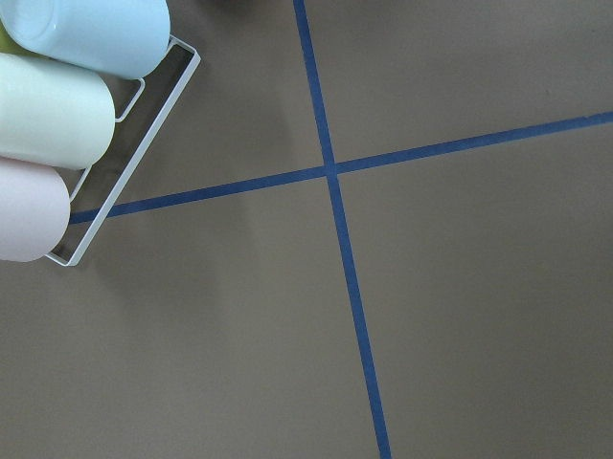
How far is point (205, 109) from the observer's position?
0.41 meters

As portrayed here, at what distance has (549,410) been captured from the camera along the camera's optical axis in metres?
0.39

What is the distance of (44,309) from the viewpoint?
1.320 feet

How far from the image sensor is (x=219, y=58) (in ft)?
1.34

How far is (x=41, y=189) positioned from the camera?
0.985 feet

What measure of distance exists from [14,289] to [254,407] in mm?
243

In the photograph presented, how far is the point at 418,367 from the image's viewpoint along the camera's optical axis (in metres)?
0.39

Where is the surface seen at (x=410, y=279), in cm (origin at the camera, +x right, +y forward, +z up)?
(9.2, 39.6, -4.2)

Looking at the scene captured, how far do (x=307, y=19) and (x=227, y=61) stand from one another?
0.08 metres

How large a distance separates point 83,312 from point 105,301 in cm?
2.2

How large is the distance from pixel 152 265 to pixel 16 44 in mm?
199

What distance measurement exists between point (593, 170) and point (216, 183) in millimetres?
337

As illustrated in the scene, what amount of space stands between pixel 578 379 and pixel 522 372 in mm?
49

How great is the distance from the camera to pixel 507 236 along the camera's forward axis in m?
0.40

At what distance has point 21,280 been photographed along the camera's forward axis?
40.4cm

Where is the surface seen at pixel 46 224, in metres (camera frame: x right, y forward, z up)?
(-0.179, 0.305, 0.005)

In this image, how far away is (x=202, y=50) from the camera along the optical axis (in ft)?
1.35

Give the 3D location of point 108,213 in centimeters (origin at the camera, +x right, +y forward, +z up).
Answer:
(-18.0, 40.5, 1.7)
